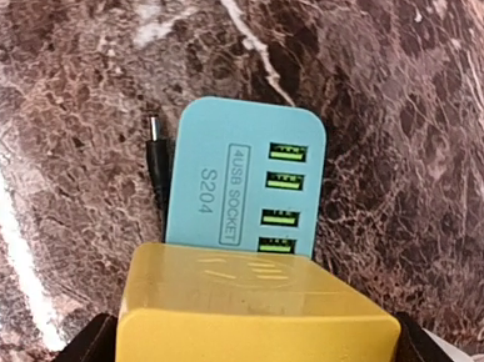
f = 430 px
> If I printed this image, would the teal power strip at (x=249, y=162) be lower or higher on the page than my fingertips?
Higher
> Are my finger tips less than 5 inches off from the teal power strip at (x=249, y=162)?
Yes
